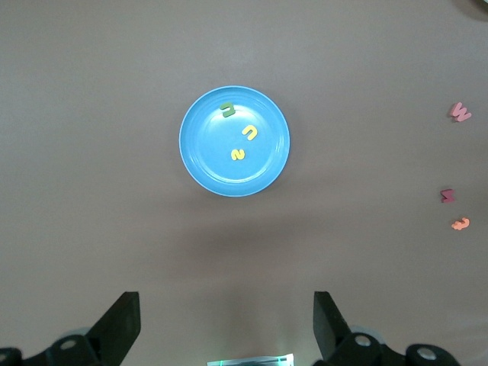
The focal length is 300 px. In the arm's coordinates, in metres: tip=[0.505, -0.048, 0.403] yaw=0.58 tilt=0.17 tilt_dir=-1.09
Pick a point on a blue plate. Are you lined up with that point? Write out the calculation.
Blue plate: pixel (234, 162)
Spot straight below the gripper: (243, 165)
Gap right in the image ~ -0.018 m
Gap up in the image ~ 0.008 m
Image right, in the arm's axes = (cos(yaw), sin(yaw)) = (cos(0.58), sin(0.58)) = (0.836, 0.548)
Image up, in the arm's axes = (-sin(yaw), cos(yaw)) = (-0.548, 0.836)
Move = gap right * image right + gap up * image up = -0.018 * (0.836, 0.548) + 0.008 * (-0.548, 0.836) = (-0.019, -0.003) m
New position = tip + move = (0.505, -0.048) + (-0.019, -0.003) = (0.486, -0.051) m
Distance to move = sqrt((-0.019)**2 + (-0.003)**2) = 0.019 m
Lined up (within 0.02 m)? 0.019 < 0.02, so yes
